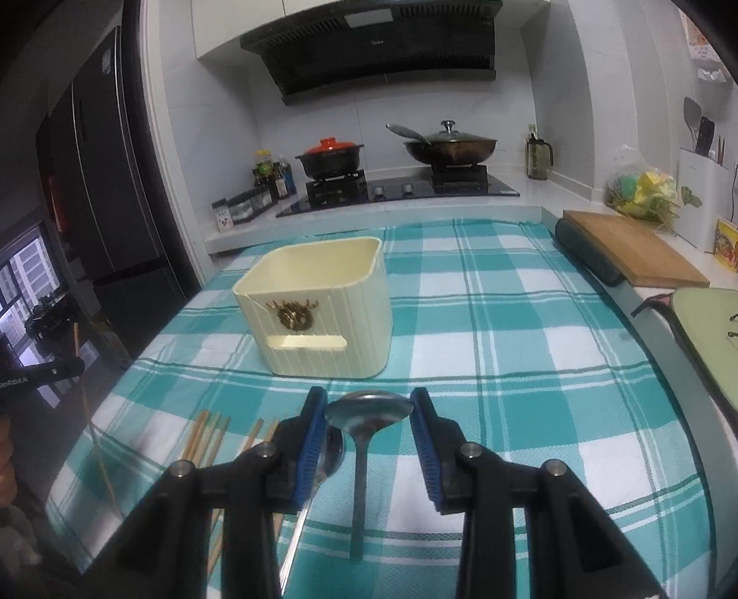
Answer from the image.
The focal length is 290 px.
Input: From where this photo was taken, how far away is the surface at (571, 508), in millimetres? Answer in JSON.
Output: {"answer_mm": 45}
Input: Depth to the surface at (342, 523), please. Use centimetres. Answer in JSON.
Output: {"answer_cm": 18}
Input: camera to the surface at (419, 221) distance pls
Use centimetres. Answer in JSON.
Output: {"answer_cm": 72}
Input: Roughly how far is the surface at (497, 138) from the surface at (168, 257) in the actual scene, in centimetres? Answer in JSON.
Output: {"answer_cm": 136}
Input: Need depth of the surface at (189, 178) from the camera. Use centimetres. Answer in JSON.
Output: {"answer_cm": 76}
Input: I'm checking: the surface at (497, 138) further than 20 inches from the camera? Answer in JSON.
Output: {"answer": true}
